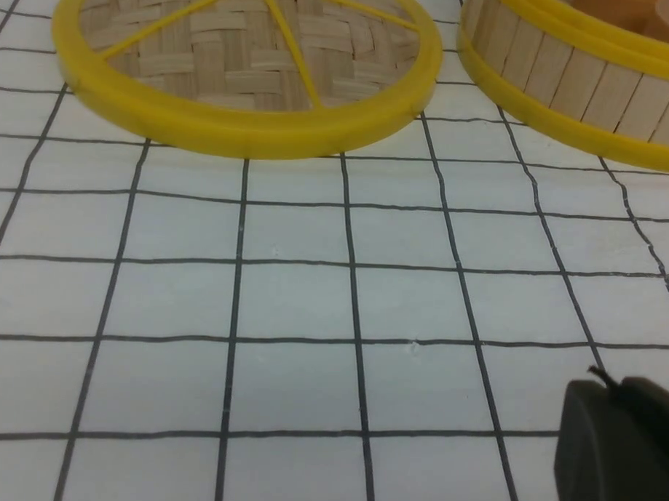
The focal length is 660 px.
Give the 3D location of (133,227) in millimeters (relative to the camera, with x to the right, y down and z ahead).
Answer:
(-88, -10, 291)

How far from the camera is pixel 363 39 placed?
373mm

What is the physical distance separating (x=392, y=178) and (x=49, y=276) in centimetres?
16.4

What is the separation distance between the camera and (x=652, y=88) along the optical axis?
13.17 inches

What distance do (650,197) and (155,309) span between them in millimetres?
257

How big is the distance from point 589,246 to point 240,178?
0.17 meters

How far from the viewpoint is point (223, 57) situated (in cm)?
34.2

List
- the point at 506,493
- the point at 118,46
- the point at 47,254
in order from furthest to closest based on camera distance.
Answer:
the point at 118,46 > the point at 47,254 > the point at 506,493

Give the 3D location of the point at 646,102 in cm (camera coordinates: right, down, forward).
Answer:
(16.2, -7.7, 34.1)

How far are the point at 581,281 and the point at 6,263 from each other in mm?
246

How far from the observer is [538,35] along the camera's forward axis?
0.35 m

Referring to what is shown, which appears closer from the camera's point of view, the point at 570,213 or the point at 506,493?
the point at 506,493

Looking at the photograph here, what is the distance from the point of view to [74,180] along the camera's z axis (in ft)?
1.01

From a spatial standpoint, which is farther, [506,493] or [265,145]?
[265,145]

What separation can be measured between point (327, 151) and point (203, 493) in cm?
18.5

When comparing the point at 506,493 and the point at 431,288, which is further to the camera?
the point at 431,288

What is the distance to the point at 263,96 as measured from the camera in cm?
33.3

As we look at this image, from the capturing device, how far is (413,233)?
1.007 feet

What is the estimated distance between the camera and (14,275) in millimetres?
266

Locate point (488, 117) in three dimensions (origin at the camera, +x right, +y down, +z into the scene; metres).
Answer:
(0.090, -0.077, 0.381)

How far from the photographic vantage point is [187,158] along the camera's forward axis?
0.33 meters

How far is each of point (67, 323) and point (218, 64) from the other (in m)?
0.16

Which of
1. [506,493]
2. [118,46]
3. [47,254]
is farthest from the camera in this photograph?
[118,46]
